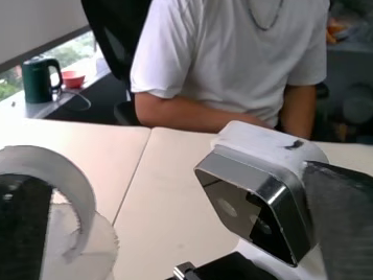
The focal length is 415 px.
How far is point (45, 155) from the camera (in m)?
0.097
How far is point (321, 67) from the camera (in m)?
1.015
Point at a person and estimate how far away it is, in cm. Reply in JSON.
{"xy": [243, 28], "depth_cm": 89.1}
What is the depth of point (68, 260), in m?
0.111
